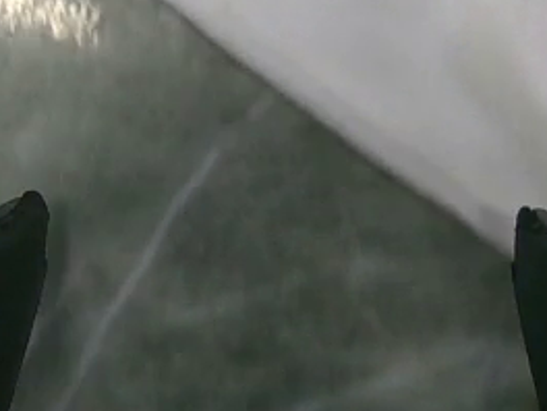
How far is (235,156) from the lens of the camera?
0.564ft

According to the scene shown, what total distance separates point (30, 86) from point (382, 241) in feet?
0.268

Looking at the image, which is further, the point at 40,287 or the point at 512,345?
the point at 512,345

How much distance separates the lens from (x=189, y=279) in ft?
0.568

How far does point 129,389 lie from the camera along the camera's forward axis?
174mm

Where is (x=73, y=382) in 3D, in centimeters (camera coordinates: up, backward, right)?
(-3.6, -17.1, -4.1)

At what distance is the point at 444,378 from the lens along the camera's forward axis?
0.620 feet

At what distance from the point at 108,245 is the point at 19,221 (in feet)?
0.104

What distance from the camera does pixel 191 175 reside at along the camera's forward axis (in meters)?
0.171

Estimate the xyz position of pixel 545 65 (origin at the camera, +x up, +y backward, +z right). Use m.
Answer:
(0.033, -0.186, 0.064)

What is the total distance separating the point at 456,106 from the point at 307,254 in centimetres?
4.7

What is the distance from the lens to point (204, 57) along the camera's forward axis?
0.168 metres

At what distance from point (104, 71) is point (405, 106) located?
6.5cm

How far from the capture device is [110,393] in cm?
17.3

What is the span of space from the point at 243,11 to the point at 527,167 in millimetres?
75

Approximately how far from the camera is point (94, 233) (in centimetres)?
16.8

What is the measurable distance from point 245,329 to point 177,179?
0.035 metres

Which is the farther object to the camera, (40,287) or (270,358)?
(270,358)

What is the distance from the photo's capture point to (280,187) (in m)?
0.175

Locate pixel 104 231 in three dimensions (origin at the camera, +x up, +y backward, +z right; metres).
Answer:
(-0.005, -0.168, -0.034)

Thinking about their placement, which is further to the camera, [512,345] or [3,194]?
[512,345]
